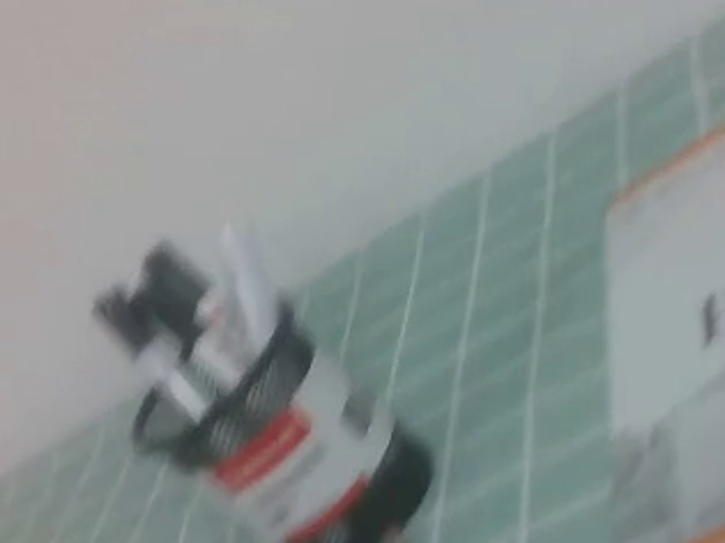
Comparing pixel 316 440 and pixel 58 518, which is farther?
pixel 58 518

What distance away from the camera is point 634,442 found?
48.7 centimetres

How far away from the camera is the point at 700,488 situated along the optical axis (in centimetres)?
44.0

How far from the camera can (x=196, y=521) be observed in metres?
0.756

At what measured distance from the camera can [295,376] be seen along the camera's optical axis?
0.579 metres

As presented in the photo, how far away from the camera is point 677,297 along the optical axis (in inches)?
21.27

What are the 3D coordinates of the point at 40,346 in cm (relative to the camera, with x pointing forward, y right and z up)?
(101.4, -22.9, -5.4)

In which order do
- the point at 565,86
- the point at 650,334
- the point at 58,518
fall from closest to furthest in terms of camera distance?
the point at 650,334 → the point at 565,86 → the point at 58,518

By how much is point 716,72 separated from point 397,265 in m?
0.221

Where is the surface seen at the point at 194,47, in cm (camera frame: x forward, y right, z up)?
(85.6, -9.9, 13.3)

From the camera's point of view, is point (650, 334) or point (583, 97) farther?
point (583, 97)

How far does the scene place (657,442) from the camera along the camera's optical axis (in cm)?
47.8

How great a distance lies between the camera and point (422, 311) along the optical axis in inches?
29.80

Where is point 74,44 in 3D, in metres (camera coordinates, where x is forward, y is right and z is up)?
(0.870, -0.172, 0.135)

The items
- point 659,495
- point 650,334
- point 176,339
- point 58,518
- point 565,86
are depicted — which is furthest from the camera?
point 58,518

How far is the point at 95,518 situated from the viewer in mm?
872

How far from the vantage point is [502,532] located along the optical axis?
1.763ft

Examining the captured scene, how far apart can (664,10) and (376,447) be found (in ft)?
1.083

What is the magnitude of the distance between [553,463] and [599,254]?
0.468 feet

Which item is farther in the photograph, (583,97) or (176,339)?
(583,97)

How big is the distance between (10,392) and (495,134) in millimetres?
430

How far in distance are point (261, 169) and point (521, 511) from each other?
1.340ft

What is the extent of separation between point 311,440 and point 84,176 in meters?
0.401
